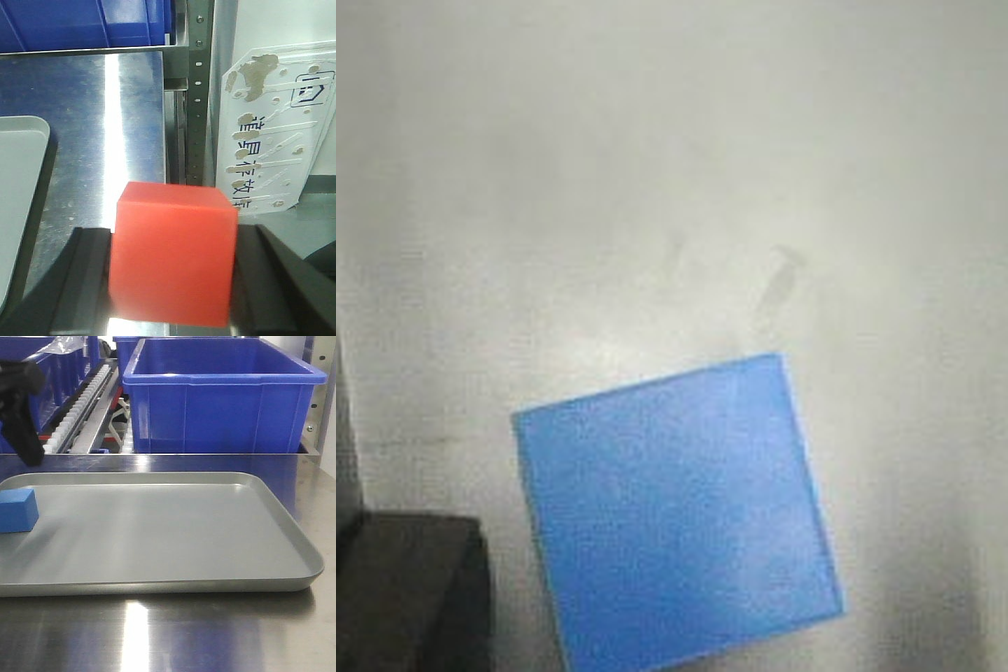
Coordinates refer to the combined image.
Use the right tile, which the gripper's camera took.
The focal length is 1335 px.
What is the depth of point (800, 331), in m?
0.210
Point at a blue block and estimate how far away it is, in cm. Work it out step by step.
Pixel: (673, 515)
Edge pixels: (541, 554), (814, 486)
Span in the image = √((814 - 541)² + (554 - 486)²) = 281 px
True span ≈ 3.5 cm
Distance = focal length · true span / span in the image = 1335 · 3.5 / 281 = 16.6 cm
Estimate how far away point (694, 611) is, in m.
0.165
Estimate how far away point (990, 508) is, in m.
0.211
